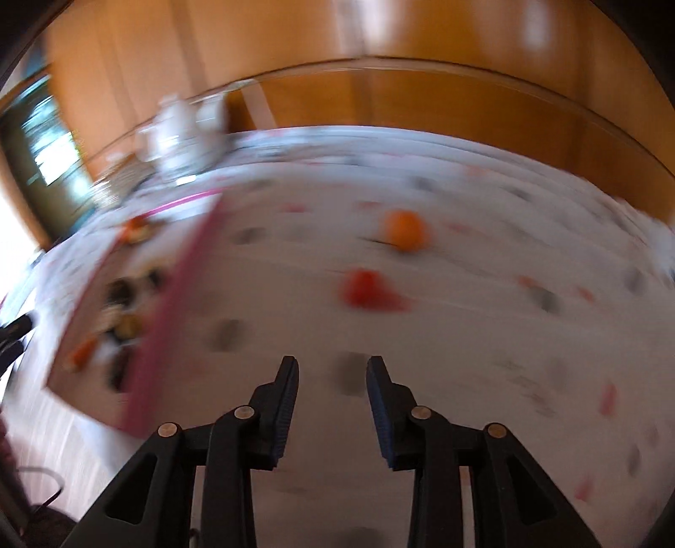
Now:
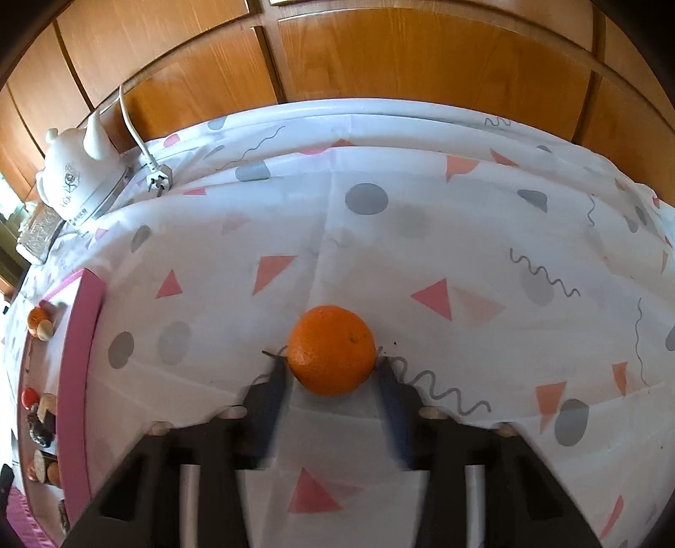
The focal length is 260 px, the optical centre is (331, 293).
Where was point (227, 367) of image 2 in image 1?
[338, 244]
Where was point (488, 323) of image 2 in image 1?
[491, 246]
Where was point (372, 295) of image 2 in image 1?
[426, 224]
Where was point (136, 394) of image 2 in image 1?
[256, 258]
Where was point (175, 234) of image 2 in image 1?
[295, 184]
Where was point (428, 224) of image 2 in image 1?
[459, 200]
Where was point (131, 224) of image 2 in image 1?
[257, 175]
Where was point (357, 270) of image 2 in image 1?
[418, 213]
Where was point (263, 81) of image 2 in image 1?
[359, 107]
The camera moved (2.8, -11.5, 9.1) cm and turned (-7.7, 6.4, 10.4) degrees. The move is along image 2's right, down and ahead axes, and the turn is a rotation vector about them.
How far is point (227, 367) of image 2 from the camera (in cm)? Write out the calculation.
Match in image 1: (338, 244)
Lens distortion: too large to triangulate
Depth ≈ 13.3 cm
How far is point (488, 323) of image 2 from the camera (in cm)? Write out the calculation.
Match in image 1: (491, 246)
Lens distortion: too large to triangulate
Depth ≈ 12.5 cm
